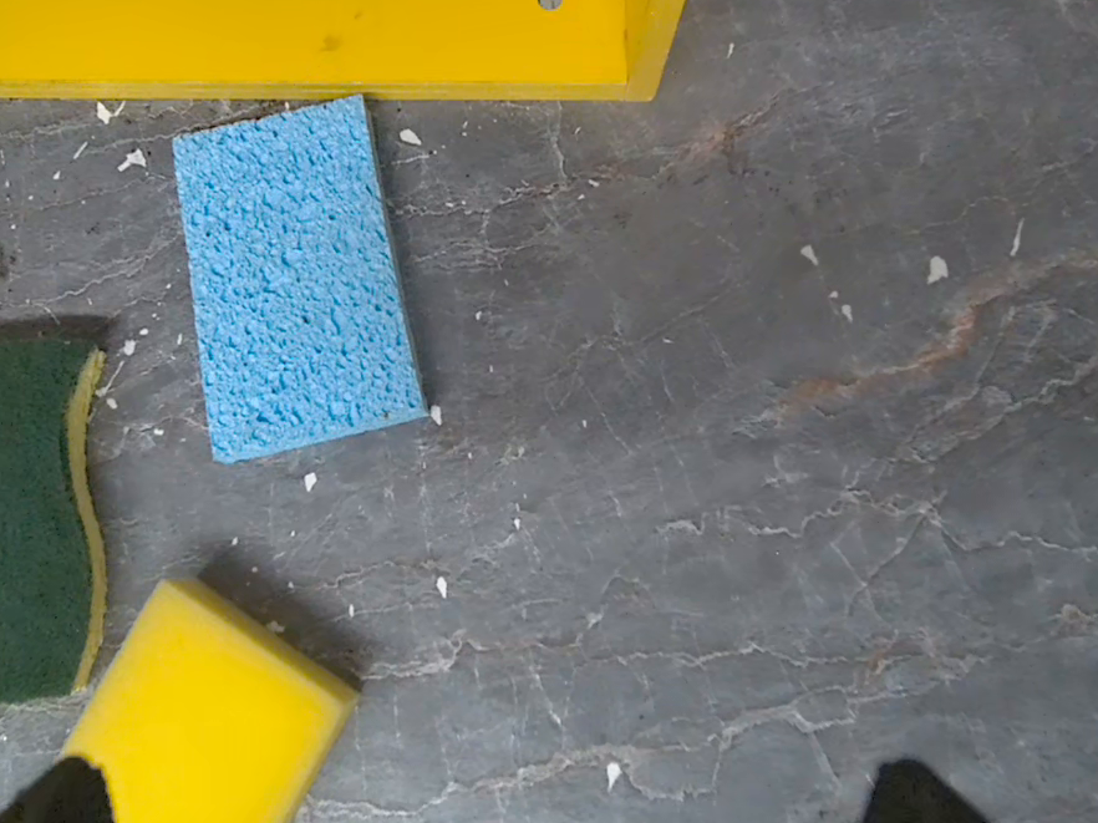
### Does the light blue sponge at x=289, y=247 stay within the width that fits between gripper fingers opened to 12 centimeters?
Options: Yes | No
Yes

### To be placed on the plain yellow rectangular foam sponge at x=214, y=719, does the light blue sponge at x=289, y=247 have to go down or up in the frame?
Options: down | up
down

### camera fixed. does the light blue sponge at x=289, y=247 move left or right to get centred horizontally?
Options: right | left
right

